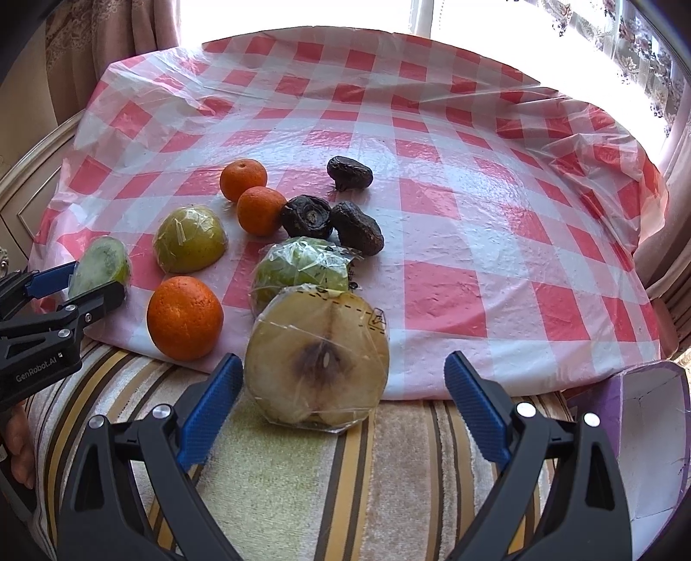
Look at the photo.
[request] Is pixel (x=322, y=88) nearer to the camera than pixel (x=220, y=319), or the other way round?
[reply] pixel (x=220, y=319)
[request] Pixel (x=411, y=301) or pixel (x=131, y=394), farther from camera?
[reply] pixel (x=411, y=301)
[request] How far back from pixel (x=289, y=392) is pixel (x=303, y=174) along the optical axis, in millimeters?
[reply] 144
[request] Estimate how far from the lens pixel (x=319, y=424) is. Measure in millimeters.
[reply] 102
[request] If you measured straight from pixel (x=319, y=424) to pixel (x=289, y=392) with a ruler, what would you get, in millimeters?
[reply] 20
